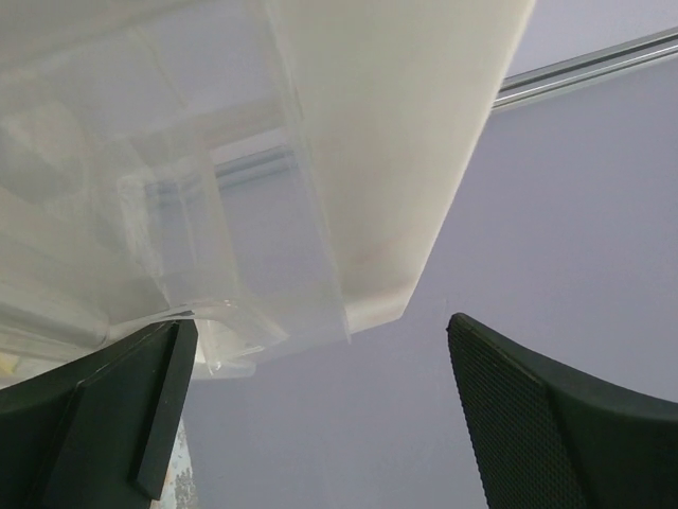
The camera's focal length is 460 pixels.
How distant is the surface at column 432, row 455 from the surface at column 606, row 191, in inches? Approx. 16.5 in
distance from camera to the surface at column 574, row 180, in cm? Approx. 63.1 cm
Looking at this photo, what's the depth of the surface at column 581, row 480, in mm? Approx. 72 mm
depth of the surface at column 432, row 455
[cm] Approx. 53.8 cm
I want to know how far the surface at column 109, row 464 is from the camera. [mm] Approx. 89 mm
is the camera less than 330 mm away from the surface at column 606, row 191 Nope
